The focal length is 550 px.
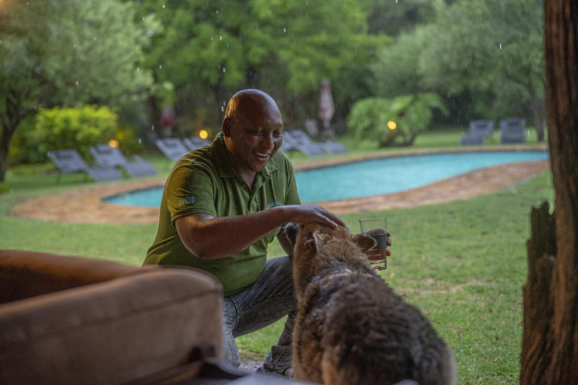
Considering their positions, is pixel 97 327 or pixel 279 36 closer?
pixel 97 327

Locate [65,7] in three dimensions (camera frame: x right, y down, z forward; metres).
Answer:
(-5.93, -4.91, 14.72)

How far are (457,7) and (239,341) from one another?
18919 millimetres

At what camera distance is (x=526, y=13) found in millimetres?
17166

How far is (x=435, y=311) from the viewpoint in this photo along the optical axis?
415cm

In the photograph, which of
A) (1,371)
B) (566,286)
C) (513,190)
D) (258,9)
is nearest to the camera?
(1,371)

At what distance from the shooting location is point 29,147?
67.3ft

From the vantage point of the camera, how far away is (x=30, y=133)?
65.0 feet

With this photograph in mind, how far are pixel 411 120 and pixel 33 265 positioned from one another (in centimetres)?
2203

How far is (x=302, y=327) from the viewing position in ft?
6.66

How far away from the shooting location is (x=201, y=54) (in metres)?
24.0

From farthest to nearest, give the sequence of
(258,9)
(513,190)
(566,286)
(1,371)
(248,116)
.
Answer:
(258,9), (513,190), (248,116), (566,286), (1,371)

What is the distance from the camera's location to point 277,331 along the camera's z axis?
161 inches

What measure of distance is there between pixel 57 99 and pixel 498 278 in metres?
14.5

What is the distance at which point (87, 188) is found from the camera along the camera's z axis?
13383mm

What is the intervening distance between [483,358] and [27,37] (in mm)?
14352

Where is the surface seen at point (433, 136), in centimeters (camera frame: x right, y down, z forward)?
(742, -288, 2843)

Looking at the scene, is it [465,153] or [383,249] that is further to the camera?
[465,153]

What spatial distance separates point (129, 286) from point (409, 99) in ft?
73.9

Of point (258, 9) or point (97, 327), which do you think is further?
point (258, 9)

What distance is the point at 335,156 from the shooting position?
18717mm

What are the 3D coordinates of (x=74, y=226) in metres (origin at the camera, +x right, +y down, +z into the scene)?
(-3.30, 0.53, 8.52)

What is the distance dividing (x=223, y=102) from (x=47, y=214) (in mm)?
18620
